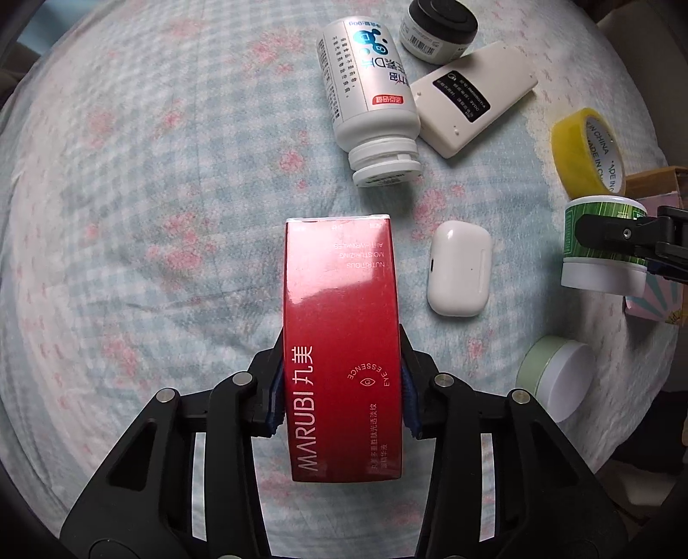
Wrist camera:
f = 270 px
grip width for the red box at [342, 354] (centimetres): 3.9
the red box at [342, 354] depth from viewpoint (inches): 3.3
